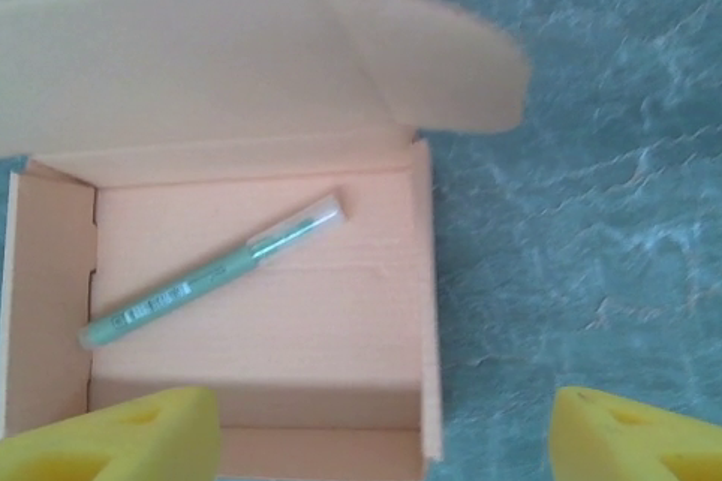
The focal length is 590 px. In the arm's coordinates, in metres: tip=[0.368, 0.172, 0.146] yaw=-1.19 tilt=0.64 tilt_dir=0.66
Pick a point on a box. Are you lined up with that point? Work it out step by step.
Box: at (122, 11)
Going straight down, the gripper lands at: (441, 353)
Offset right in the image ≈ -0.048 m
Offset up in the image ≈ 0.070 m
Image right, in the arm's axes = (cos(yaw), sin(yaw)) = (cos(-1.19), sin(-1.19)) = (0.372, -0.928)
Image up, in the arm's axes = (-sin(yaw), cos(yaw)) = (0.928, 0.372)
Move = offset right × image right + offset up × image up = -0.048 × (0.372, -0.928) + 0.070 × (0.928, 0.372) = (0.047, 0.071) m
New position = tip + move = (0.368, 0.172) + (0.047, 0.071) = (0.415, 0.243) m
Length of the move = √(0.047² + 0.071²) = 0.085 m
Lined up (within 0.02 m)? 0.085 ≥ 0.02, so no
